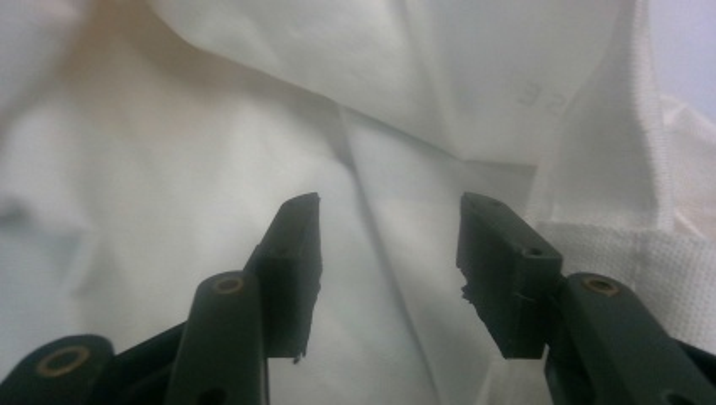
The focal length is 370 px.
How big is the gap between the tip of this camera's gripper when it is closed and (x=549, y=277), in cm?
4.9

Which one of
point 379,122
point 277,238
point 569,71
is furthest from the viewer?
point 379,122

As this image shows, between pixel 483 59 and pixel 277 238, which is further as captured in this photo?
pixel 483 59

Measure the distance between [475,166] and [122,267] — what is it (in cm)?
16.5

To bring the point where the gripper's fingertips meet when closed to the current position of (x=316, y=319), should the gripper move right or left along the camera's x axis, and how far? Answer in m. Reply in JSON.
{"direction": "left", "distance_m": 0.025}

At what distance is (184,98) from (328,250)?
108 millimetres

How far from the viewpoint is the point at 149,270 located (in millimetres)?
155

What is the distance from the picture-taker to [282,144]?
0.179 m

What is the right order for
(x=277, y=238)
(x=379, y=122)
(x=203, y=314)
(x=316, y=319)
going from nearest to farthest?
(x=203, y=314) → (x=277, y=238) → (x=316, y=319) → (x=379, y=122)

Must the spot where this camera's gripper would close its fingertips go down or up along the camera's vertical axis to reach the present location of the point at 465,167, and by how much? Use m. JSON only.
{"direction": "up", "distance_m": 0.023}

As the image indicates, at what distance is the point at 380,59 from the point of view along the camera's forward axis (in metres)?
0.157

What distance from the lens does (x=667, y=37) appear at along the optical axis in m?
0.241

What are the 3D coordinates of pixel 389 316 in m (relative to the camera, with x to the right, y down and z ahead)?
(0.013, 0.048, 0.153)

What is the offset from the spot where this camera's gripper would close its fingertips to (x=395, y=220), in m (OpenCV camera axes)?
(0.008, 0.002, 0.052)

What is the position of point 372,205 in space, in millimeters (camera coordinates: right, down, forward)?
(7, 1, 167)

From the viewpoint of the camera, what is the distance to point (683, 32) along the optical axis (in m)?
0.244

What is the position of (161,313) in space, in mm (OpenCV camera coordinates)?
(-80, 45, 149)

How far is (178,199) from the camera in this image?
0.166m

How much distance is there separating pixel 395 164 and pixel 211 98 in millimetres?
100

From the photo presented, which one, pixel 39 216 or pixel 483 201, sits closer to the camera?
pixel 483 201

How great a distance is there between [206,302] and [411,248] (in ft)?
0.354

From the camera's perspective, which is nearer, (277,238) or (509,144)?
(277,238)

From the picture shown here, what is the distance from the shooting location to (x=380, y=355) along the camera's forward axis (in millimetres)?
147

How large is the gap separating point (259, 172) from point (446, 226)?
0.295ft

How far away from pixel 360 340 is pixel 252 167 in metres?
0.092

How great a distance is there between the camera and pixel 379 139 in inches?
7.01

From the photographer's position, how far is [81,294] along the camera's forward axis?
0.149 m
